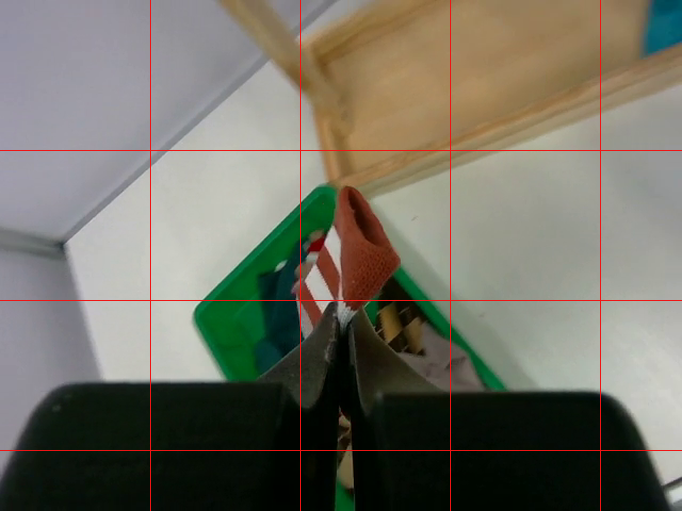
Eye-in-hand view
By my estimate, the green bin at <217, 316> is 542 mm from the camera.
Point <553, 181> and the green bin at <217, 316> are 433 mm apart.
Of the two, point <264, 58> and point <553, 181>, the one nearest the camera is point <553, 181>.
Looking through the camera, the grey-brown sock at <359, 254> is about 127 mm away.
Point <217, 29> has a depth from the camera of 604 mm.
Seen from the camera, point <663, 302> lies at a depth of 390 mm.
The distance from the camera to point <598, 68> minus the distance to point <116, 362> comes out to -199 mm.
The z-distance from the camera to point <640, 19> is 441 mm.
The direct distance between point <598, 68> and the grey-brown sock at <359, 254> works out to 465 mm.
